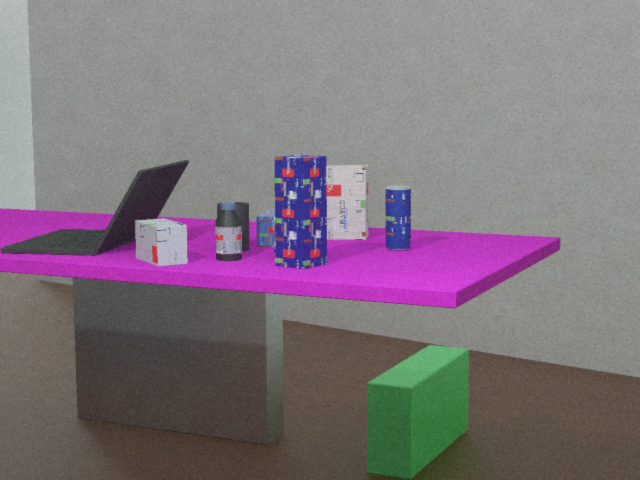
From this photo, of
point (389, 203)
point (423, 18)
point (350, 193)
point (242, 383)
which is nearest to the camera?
point (389, 203)

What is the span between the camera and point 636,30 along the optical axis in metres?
4.877

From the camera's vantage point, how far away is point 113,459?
400.5cm

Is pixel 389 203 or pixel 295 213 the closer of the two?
pixel 295 213

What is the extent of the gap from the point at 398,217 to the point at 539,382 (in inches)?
106.64

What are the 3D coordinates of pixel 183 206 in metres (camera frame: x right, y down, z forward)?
(-0.772, -0.190, 6.670)

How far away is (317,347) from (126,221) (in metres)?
3.213

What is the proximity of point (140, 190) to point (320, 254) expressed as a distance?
0.434 m

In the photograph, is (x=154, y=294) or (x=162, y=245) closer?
(x=162, y=245)

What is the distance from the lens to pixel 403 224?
2456 mm

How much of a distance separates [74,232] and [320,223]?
0.715 m

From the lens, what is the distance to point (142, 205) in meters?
2.540

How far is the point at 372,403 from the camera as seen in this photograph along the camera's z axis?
3805 millimetres

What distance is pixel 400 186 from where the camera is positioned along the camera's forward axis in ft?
8.097

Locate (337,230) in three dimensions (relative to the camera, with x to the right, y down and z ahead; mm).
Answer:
(39, -21, 2641)

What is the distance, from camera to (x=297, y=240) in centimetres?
224.4

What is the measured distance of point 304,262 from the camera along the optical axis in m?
2.239
